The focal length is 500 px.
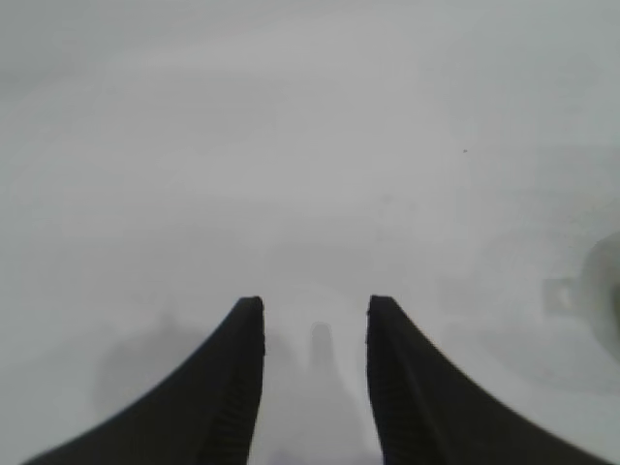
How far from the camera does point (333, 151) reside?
25.0 cm

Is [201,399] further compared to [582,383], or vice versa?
[582,383]

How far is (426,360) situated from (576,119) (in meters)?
0.219

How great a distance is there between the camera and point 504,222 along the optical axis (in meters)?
0.237

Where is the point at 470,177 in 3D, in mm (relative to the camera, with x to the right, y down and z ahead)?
(76, -20, 246)

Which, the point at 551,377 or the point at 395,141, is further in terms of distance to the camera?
the point at 395,141

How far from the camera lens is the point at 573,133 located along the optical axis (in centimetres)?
25.7

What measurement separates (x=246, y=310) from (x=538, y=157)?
196mm

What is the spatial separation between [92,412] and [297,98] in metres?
0.173

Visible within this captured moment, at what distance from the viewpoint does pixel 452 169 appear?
0.248 metres

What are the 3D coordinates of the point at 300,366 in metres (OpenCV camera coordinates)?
(-0.006, 0.061, 0.208)

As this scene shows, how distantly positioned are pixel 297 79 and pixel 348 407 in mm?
165

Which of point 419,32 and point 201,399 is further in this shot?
point 419,32

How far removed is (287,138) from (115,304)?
4.41 inches

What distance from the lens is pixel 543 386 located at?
207 mm

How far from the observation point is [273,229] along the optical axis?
23.3 cm

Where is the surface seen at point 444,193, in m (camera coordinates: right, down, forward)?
(0.062, -0.013, 0.242)

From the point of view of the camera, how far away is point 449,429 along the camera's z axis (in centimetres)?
6.9

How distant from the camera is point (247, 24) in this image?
0.923 feet

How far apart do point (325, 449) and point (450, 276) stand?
0.090 metres

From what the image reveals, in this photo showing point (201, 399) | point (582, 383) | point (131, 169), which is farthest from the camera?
point (131, 169)

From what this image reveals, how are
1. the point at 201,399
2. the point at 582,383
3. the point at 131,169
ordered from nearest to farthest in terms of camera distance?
the point at 201,399 → the point at 582,383 → the point at 131,169

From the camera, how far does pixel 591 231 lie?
0.236 m
